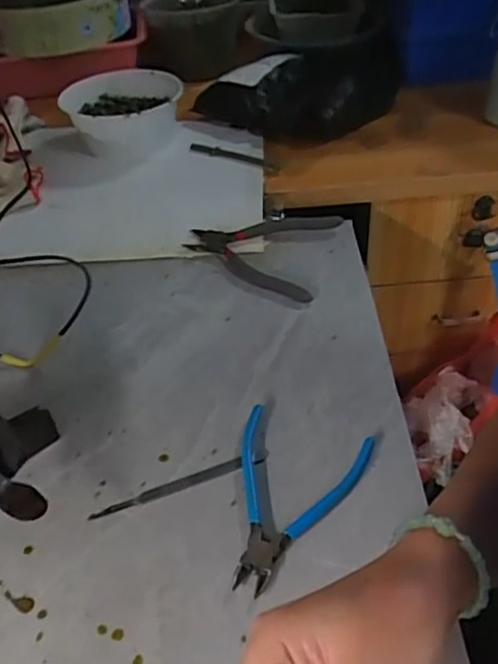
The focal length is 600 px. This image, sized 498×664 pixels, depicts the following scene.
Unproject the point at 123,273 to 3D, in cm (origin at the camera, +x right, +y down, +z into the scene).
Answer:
(-14.5, -6.8, 69.1)

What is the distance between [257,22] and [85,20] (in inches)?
14.13

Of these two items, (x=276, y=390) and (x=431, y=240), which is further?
(x=431, y=240)

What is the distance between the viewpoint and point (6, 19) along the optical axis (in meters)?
1.003

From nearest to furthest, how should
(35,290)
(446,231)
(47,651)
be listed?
(47,651) → (35,290) → (446,231)

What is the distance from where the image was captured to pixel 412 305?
92.7 centimetres

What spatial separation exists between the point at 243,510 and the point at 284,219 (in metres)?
0.378

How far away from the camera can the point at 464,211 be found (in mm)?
803

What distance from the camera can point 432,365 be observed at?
1015 millimetres

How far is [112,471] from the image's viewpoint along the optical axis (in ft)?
1.588

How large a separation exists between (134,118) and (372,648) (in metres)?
0.715

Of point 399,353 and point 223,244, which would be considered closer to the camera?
point 223,244

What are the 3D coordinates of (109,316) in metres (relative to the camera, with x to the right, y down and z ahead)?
(-0.145, -0.017, 0.626)

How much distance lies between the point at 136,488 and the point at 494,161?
0.611m

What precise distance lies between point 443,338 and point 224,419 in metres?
0.566

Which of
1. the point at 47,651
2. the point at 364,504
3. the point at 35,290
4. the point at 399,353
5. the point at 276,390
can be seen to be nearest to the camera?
the point at 47,651

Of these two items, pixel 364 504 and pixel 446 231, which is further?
pixel 446 231

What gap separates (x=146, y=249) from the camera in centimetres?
72.2

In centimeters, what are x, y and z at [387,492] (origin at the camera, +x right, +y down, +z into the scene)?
(10.4, 12.1, 45.0)

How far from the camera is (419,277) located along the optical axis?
892 millimetres

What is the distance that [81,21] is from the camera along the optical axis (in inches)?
40.26

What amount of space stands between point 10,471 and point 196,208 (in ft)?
1.475

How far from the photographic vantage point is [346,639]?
0.807 ft
